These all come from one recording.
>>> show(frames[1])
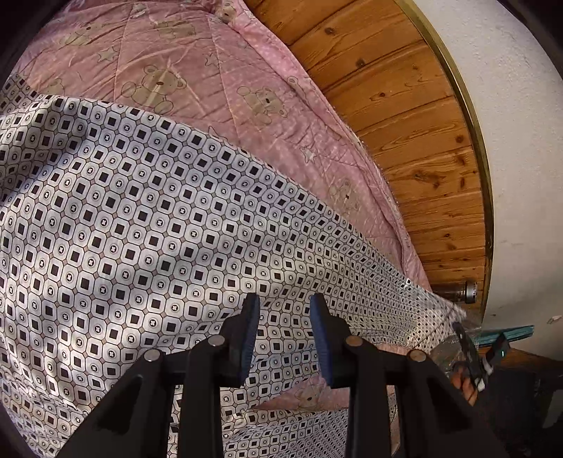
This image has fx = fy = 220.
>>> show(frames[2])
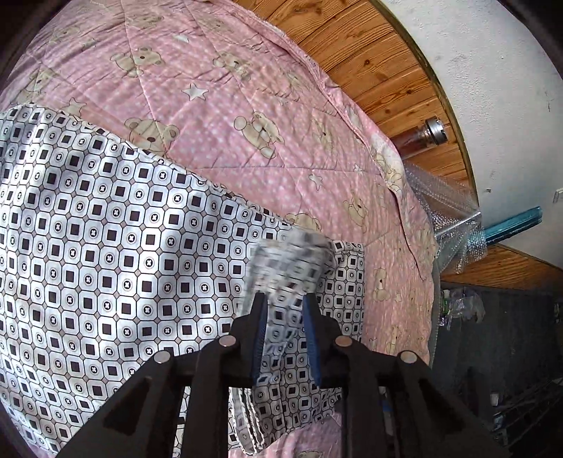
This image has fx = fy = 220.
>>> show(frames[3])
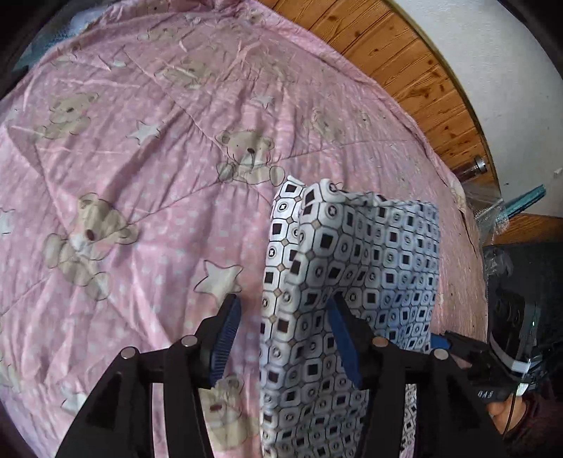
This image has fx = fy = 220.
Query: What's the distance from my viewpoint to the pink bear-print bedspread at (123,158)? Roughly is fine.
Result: 10 centimetres.
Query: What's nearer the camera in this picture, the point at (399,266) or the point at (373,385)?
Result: The point at (373,385).
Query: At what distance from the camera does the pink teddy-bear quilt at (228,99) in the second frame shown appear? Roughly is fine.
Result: 19 centimetres.
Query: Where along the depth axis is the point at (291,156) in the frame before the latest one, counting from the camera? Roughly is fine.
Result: 24 centimetres.
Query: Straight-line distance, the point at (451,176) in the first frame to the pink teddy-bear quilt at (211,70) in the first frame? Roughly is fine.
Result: 40 centimetres.
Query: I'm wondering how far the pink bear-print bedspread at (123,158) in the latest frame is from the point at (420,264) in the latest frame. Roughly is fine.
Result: 22 centimetres.
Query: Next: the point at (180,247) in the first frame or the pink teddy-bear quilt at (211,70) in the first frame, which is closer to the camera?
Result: The point at (180,247) in the first frame.
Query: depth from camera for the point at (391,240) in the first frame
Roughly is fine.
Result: 38 centimetres.
